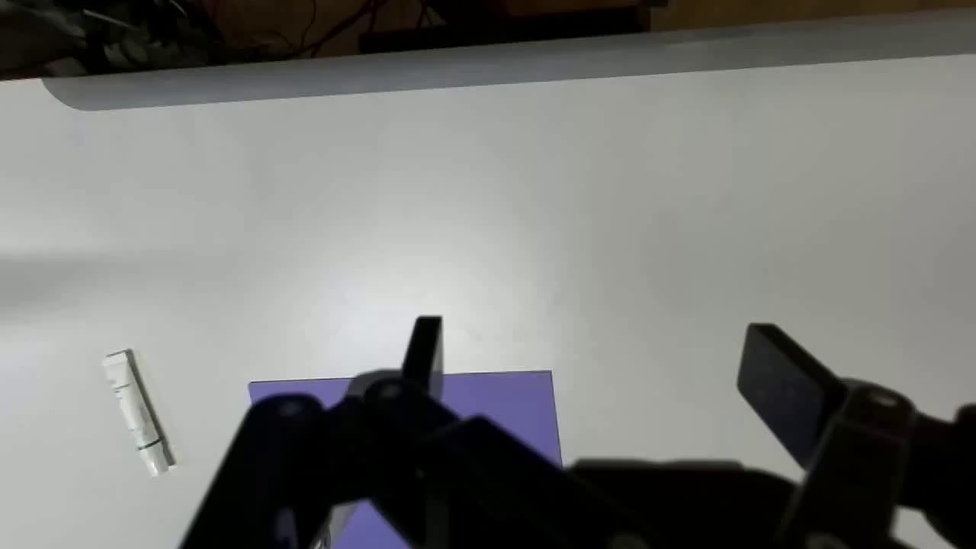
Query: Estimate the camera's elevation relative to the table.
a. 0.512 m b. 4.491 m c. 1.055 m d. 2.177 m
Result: a
